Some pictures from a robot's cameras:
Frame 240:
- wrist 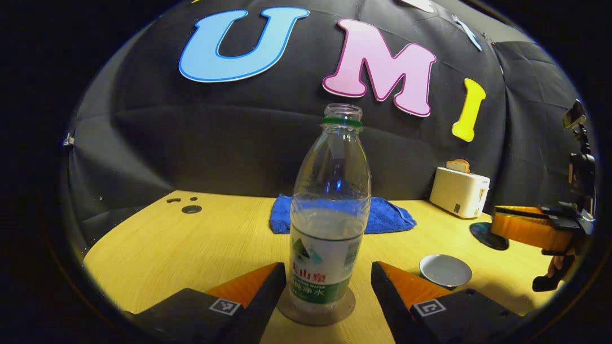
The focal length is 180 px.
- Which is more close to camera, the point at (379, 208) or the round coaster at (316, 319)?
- the round coaster at (316, 319)
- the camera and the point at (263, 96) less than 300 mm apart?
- no
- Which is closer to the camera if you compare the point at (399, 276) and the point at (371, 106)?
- the point at (399, 276)
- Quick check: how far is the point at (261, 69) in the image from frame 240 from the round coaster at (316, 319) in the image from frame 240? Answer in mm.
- 534 mm
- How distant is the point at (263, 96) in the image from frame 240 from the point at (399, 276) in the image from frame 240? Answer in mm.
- 464 mm
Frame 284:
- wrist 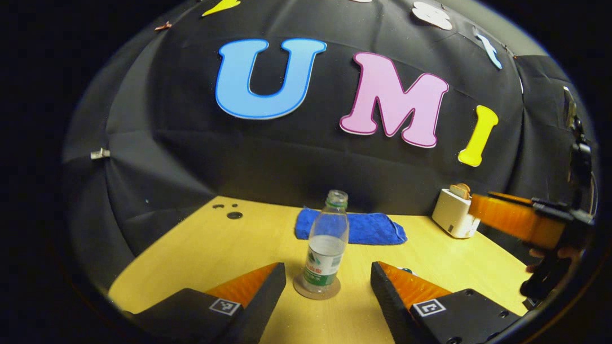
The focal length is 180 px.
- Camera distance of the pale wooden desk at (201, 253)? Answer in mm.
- 354 mm
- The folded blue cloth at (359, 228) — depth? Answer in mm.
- 551 mm
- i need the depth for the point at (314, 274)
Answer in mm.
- 265 mm
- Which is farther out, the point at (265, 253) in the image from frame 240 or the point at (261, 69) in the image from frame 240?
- the point at (261, 69) in the image from frame 240
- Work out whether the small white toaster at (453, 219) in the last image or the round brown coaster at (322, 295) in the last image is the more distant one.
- the small white toaster
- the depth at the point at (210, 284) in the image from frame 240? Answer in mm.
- 172 mm
